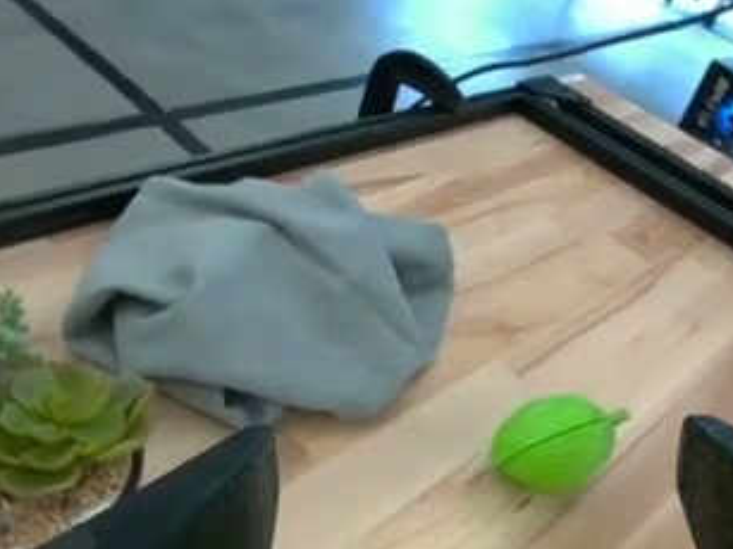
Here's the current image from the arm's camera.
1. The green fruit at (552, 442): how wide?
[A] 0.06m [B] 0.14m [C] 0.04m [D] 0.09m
A
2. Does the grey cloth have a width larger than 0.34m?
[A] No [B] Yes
A
